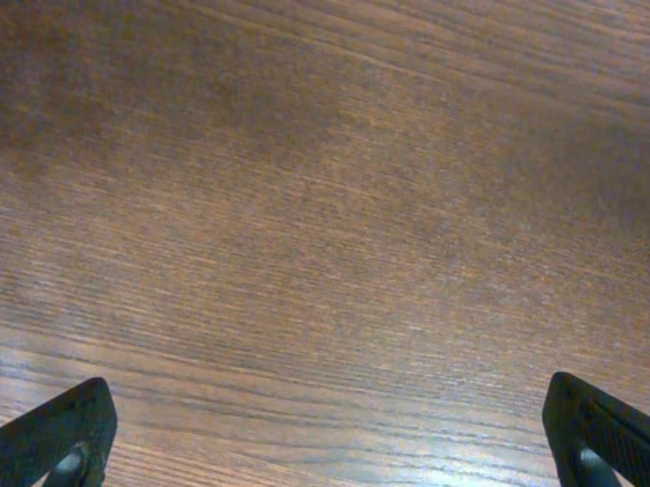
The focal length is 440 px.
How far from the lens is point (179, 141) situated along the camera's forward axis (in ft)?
0.594

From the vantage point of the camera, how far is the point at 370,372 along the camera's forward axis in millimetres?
182

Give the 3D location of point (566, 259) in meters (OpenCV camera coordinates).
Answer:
(0.102, 0.007, 0.184)

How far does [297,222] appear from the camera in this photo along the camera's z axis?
0.182 m

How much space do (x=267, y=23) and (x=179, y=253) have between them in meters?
0.102

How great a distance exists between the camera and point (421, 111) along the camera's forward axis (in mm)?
183

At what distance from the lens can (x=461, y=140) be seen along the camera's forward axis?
18.3 centimetres

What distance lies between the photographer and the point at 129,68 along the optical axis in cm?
18.1

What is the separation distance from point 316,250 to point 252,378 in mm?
59

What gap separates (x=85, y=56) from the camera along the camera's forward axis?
18.1cm

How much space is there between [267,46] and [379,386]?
148 mm

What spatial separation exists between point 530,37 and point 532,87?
0.070 ft

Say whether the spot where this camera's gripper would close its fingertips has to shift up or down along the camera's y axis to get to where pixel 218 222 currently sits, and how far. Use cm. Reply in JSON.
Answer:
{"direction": "up", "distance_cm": 4.2}

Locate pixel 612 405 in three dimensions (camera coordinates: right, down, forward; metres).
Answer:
(0.050, 0.028, 0.075)

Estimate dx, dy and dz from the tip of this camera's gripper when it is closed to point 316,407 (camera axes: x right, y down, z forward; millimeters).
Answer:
(-4, 34, 86)

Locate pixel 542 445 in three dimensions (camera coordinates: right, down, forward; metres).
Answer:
(0.092, 0.086, 0.183)

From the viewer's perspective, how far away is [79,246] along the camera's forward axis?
0.180 m

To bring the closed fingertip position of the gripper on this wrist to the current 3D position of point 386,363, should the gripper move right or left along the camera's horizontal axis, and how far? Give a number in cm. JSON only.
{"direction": "right", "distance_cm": 2.5}

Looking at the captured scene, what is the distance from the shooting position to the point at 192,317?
0.181 metres

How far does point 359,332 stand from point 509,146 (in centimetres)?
10.0

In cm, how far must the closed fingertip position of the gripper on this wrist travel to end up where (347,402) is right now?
9.3

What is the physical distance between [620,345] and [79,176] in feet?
0.780
